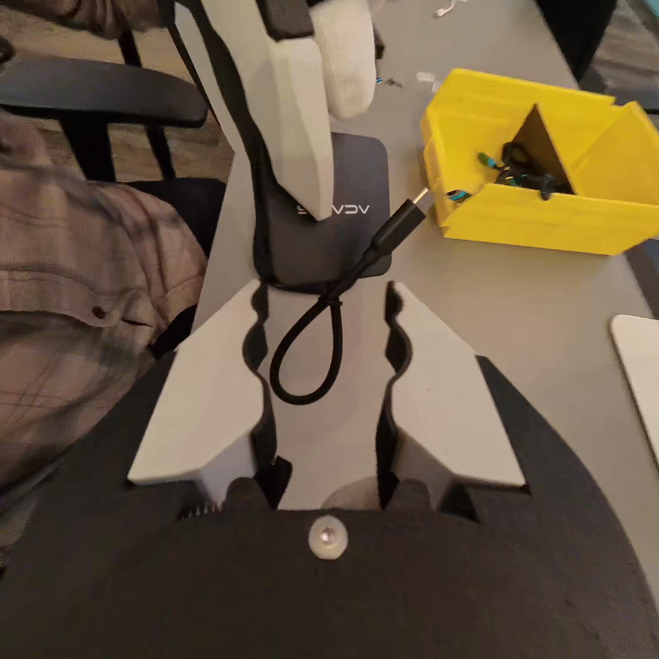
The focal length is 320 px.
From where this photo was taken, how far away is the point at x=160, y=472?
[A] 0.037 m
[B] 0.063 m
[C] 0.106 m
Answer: B
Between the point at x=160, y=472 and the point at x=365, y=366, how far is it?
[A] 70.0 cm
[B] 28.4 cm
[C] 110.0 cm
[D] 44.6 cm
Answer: B
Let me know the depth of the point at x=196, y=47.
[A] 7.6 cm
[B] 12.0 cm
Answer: B
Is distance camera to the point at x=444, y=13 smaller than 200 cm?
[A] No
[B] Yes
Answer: B
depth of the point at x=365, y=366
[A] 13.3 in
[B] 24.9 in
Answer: A
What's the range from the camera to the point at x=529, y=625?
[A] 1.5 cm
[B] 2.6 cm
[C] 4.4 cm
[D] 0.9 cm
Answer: C
